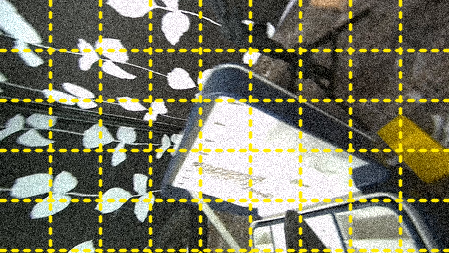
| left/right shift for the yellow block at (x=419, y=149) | Right 17.9 centimeters. |
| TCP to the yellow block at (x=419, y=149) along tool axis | 7.1 centimeters. |
